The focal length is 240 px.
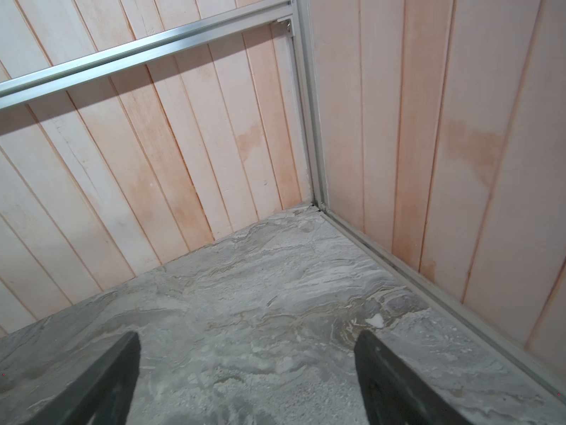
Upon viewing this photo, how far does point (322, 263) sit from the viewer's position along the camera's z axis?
0.428 metres

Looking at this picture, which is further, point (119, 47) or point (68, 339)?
point (68, 339)

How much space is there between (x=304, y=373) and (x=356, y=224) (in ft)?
1.107

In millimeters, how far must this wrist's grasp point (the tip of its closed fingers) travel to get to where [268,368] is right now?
250

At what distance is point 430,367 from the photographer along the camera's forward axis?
11.20 inches

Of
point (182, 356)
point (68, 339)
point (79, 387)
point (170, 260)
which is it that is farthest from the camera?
point (170, 260)

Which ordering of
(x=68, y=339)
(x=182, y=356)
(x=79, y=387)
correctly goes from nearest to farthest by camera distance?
(x=79, y=387) < (x=182, y=356) < (x=68, y=339)

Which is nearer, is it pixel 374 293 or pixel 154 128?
pixel 374 293

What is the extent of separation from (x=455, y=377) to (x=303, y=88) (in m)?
0.472

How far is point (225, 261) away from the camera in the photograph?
1.564 ft

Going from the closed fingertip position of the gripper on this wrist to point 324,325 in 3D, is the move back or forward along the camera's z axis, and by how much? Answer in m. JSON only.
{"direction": "forward", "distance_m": 0.245}

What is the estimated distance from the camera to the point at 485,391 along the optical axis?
0.265 metres

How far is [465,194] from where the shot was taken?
32.7 cm

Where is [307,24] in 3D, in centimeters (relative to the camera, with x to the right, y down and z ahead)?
(4.1, -31.9, 43.6)

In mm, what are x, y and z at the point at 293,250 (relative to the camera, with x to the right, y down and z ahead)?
(15, 69, 467)

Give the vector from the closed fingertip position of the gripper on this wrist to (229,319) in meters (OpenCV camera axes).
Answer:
(-0.071, 0.109, 0.273)

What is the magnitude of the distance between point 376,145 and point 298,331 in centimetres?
30.2

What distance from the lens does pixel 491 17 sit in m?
0.246

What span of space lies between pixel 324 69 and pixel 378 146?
0.171 metres

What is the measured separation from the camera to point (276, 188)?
23.18 inches

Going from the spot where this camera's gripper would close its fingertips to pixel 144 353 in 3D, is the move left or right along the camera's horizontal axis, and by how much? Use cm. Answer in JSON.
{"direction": "left", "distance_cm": 3.4}

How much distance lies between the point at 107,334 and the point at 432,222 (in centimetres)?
55.7

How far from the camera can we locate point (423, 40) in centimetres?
30.0

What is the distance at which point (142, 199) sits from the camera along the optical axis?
46.5cm

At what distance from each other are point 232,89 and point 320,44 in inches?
6.99

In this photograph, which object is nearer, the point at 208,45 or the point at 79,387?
the point at 79,387

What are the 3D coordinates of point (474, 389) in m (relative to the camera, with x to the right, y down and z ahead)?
(0.184, 0.161, 0.267)
